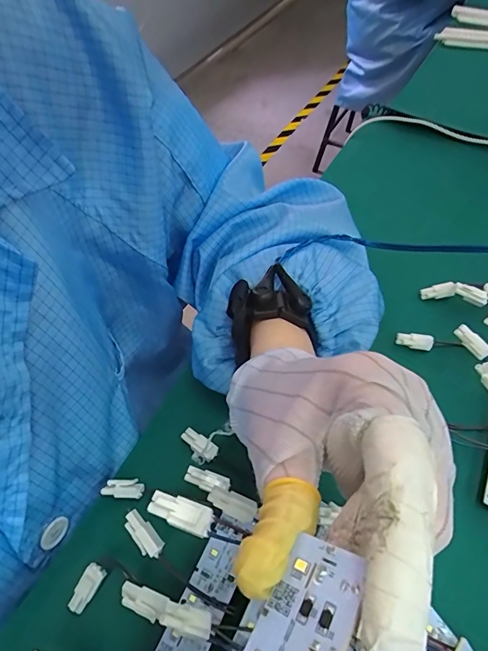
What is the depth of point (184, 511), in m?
0.161
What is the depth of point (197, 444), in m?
0.269
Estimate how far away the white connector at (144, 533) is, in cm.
22.0
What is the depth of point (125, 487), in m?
0.257
